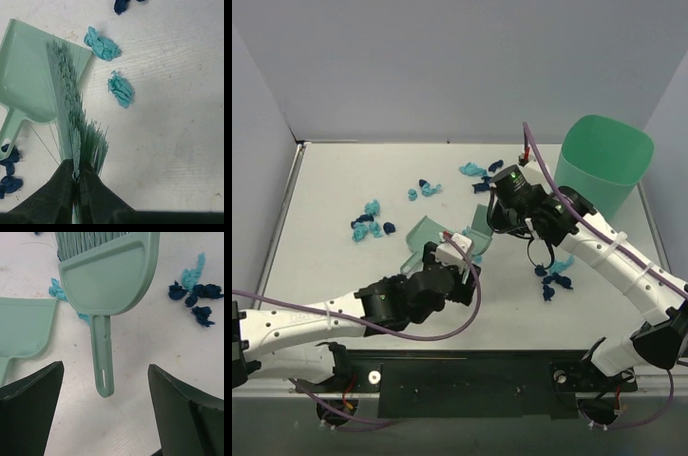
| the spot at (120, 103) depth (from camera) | 384 millimeters |
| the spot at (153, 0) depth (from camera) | 363 millimeters |
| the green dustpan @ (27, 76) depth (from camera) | 423 millimeters |
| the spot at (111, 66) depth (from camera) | 386 millimeters |
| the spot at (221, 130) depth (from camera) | 357 millimeters |
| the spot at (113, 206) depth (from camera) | 83 millimeters |
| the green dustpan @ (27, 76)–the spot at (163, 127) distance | 219 millimeters |
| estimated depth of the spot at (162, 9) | 361 millimeters |
